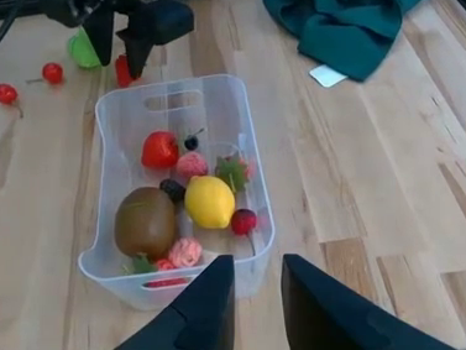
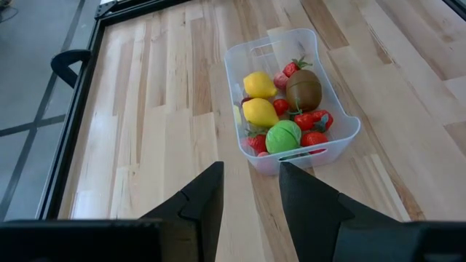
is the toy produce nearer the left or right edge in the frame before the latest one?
left
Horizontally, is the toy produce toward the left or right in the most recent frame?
right
